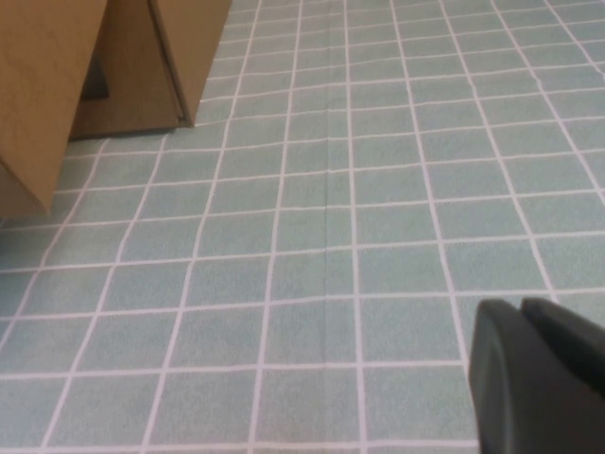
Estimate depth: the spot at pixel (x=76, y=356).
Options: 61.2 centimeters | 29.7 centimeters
29.7 centimeters

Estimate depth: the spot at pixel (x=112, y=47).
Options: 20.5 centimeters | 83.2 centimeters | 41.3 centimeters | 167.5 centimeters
41.3 centimeters

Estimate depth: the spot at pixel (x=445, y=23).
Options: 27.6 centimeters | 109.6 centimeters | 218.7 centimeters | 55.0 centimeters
55.0 centimeters

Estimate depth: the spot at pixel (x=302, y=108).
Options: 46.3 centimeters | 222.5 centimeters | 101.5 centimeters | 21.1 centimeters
46.3 centimeters

